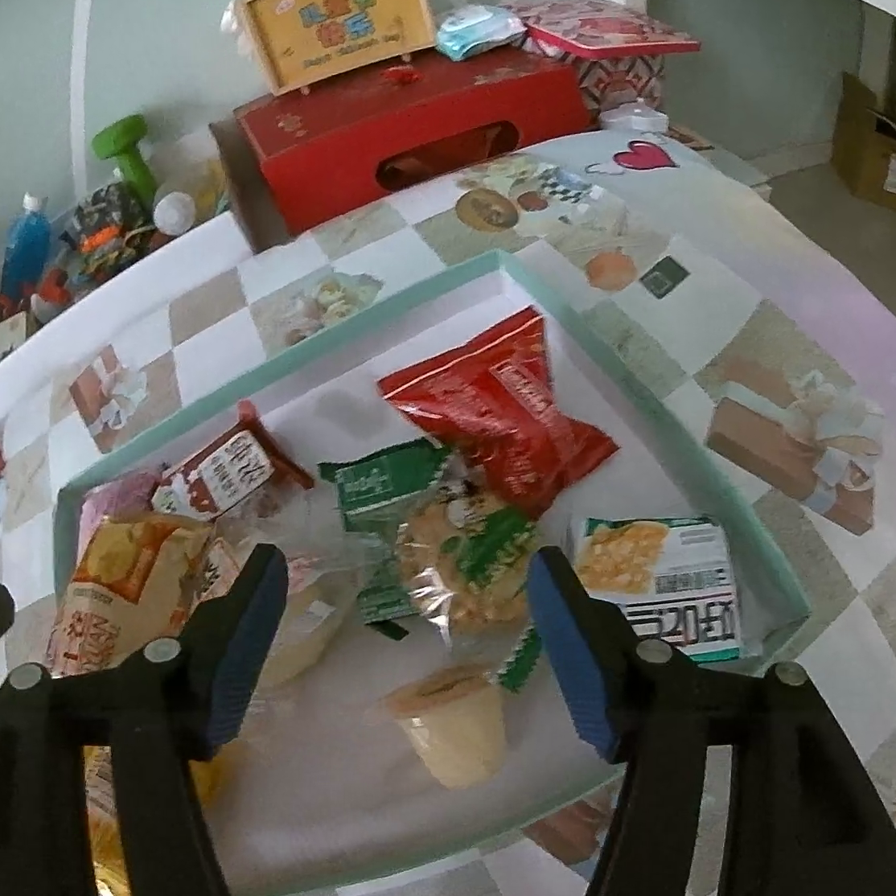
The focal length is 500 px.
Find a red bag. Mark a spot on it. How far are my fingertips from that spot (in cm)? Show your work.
Where the fingertips would meet: pixel (406, 559), depth ≈ 12.9 cm
Red bag: pixel (485, 395), depth ≈ 17.3 cm
Ahead = object depth - fingertip depth = 17.3 - 12.9 = 4.4 cm
Right of the fingertips ≈ 2.8 cm
Down from the fingertips ≈ -4.6 cm
Total distance = √(ahead² + right² + down²) = √(4.4² + 2.8² + (-4.6)²) = 7.0 cm
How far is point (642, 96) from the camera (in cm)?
47.6
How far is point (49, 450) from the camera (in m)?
0.29
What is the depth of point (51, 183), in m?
0.47
